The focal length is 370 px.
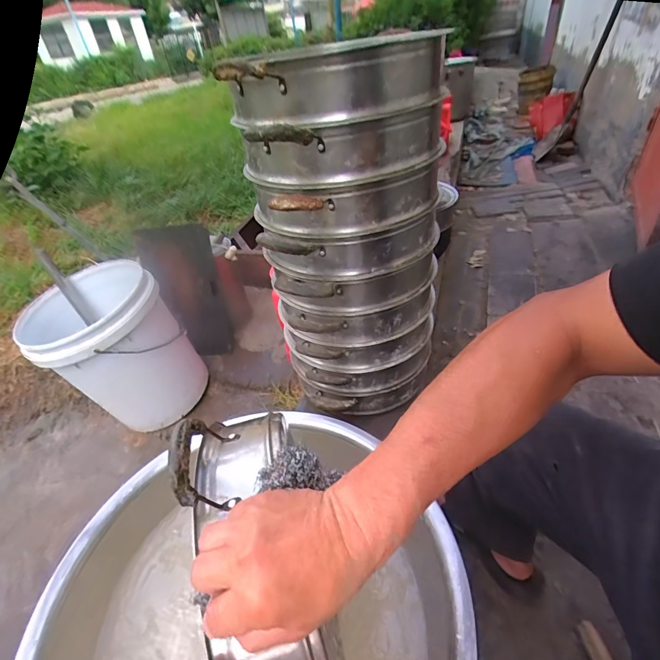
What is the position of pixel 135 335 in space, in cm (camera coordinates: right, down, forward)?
(-43.5, 1.3, 83.6)

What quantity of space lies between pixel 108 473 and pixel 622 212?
2345 mm

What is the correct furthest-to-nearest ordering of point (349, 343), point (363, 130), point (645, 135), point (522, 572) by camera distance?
1. point (645, 135)
2. point (522, 572)
3. point (349, 343)
4. point (363, 130)

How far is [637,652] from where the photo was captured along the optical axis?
0.36 metres

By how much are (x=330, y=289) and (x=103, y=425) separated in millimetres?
912

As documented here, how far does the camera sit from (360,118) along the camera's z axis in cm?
42.3

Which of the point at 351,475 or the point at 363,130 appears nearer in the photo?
the point at 351,475

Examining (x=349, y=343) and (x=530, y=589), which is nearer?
(x=349, y=343)

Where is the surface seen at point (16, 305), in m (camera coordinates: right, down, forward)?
(-1.342, -0.105, 1.595)

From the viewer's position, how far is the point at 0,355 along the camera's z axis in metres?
1.36

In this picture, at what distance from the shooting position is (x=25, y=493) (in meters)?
0.92

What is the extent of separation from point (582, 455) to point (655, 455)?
0.279ft

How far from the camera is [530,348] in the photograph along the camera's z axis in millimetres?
264

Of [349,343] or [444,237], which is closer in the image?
[349,343]

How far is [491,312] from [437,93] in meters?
1.10

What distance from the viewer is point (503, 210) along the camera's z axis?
7.085ft

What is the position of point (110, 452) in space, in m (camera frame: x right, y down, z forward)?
(-0.567, 0.316, 0.962)

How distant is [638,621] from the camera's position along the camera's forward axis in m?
0.37

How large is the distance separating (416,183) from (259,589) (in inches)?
19.09

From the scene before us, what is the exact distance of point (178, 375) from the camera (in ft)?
3.17

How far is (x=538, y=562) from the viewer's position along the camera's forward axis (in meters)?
0.78

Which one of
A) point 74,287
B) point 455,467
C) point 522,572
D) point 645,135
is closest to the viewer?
point 455,467

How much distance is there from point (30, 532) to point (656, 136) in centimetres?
257.2
